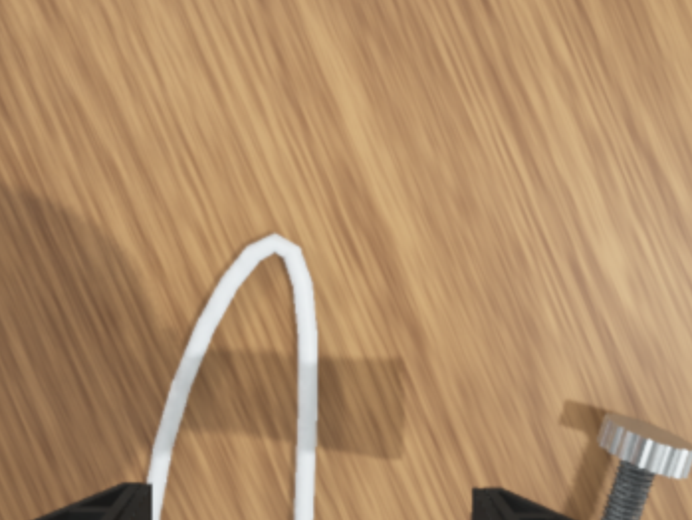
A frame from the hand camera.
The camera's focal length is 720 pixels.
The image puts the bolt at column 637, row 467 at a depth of 16.2 centimeters.
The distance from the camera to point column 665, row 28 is 16.5 centimeters.
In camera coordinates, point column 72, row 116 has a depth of 16.9 centimeters.
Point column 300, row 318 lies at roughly 16.8 centimeters from the camera.
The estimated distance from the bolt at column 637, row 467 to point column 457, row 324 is 4.9 centimeters.
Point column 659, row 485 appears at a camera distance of 17.5 centimeters.
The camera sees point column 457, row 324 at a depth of 17.2 centimeters.
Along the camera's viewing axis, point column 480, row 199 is 16.9 centimeters out.
